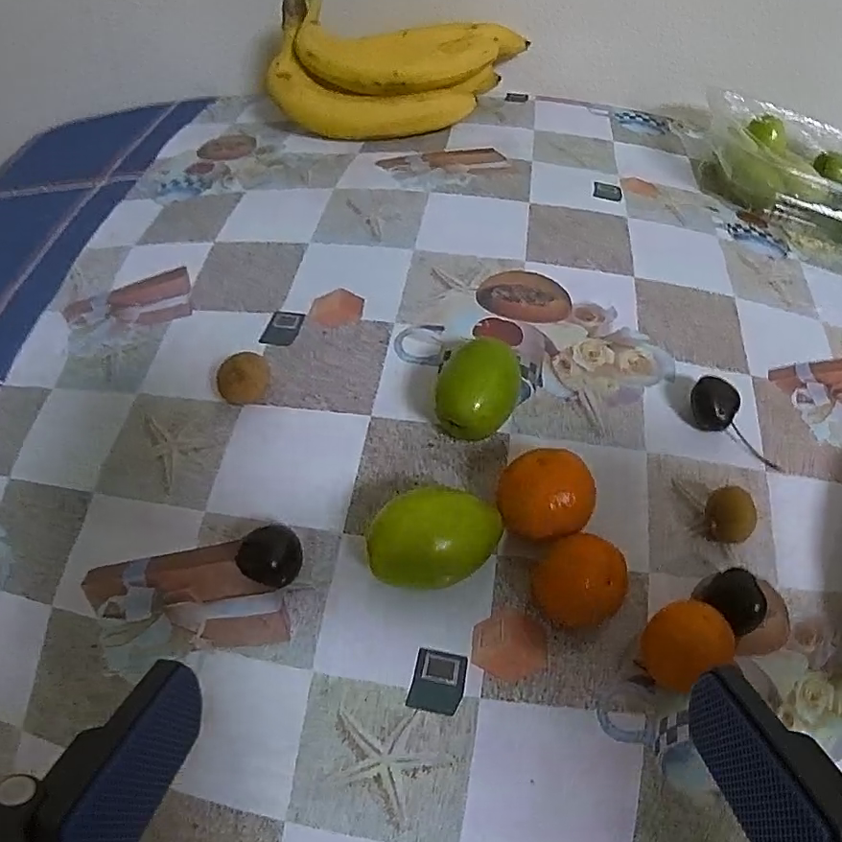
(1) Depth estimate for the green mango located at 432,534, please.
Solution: 8.6 in.
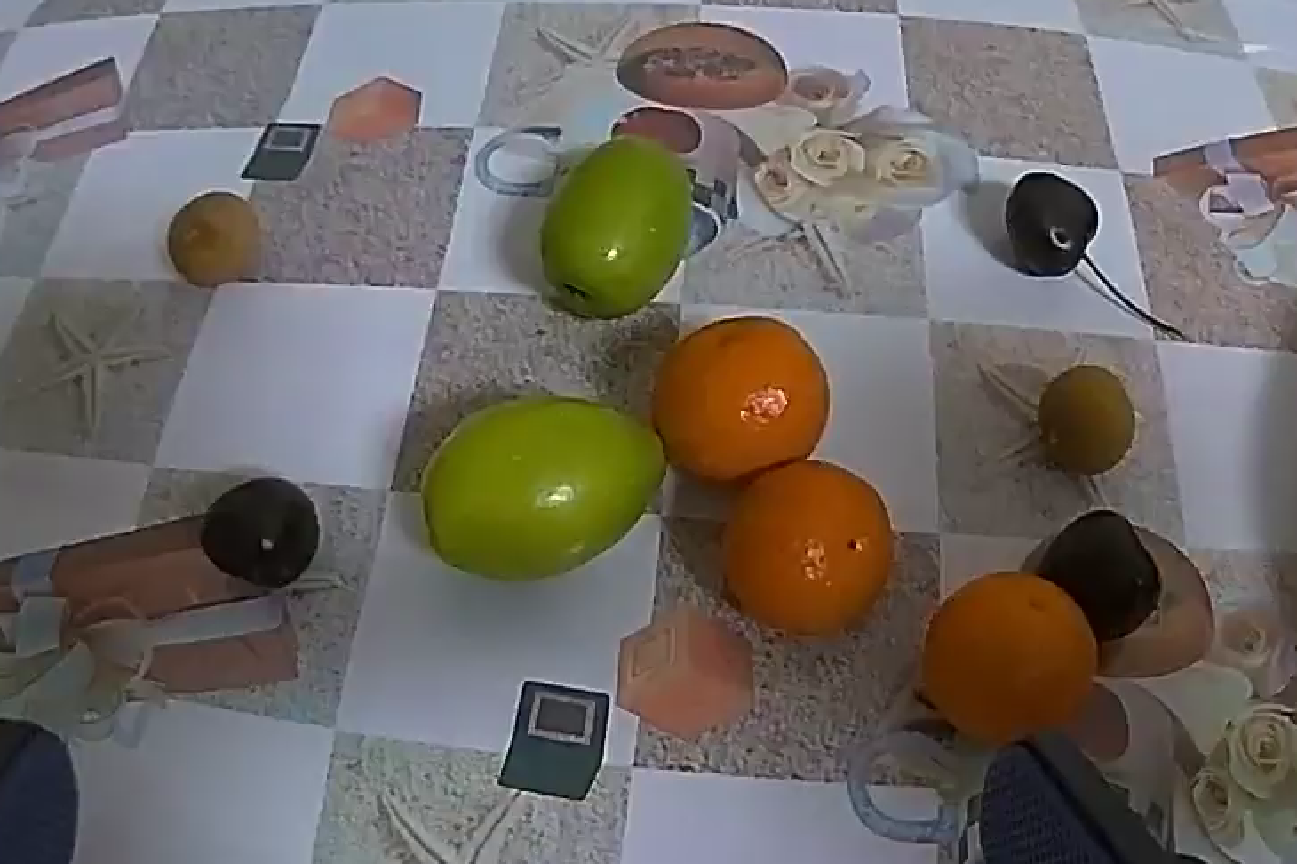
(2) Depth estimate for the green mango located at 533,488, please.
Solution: 9.1 in.
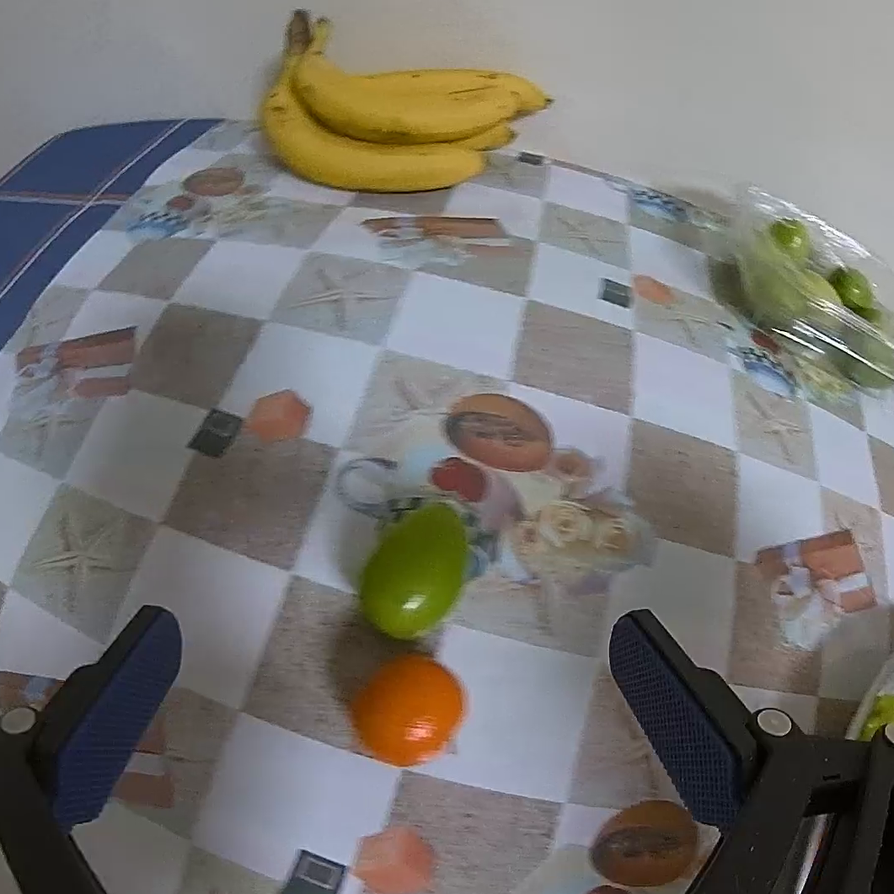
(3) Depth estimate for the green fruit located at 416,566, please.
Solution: 7.1 in.
